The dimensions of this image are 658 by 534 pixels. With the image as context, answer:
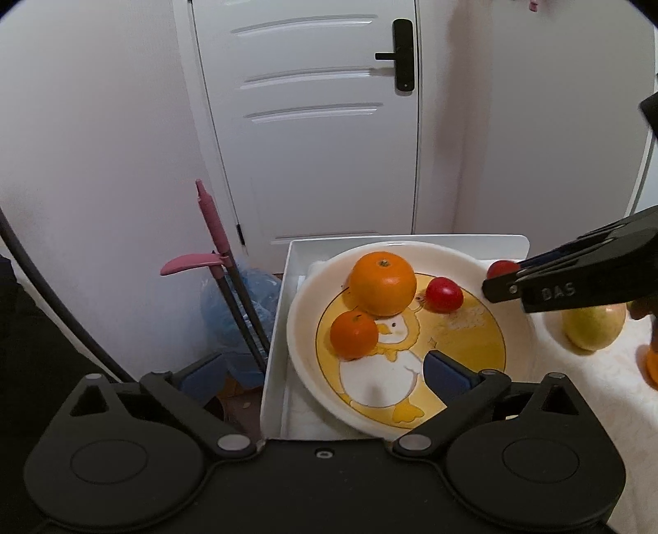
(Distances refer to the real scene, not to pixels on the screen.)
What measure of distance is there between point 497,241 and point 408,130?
0.891 metres

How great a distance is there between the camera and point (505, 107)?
0.670 metres

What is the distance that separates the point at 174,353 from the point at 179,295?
0.187 m

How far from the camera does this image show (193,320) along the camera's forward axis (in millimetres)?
1007

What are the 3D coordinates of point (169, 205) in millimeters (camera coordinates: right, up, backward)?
(-488, 251, -854)

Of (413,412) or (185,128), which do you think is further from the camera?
(185,128)

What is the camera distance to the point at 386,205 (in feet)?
4.054

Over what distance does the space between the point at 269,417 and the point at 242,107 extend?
3.614 ft

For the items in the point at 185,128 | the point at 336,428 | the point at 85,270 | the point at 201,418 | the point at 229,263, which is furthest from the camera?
the point at 185,128

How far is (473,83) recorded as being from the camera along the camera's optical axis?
32.12 inches

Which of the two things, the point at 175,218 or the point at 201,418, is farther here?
the point at 175,218

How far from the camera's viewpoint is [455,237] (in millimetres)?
300

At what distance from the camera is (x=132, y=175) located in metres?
0.652

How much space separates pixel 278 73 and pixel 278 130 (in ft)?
0.726

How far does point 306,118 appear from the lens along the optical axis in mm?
994

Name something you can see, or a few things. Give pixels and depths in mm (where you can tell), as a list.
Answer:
- green-yellow fruit (594, 327)
- blue bag (216, 311): 857 mm
- white plate (306, 296): 257 mm
- white door (321, 123): 1008 mm
- white tray (274, 353): 207 mm
- red fruit (444, 294): 256 mm

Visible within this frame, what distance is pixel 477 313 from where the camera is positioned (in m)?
0.262

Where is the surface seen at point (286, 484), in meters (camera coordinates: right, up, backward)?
(-0.007, -0.038, -0.049)
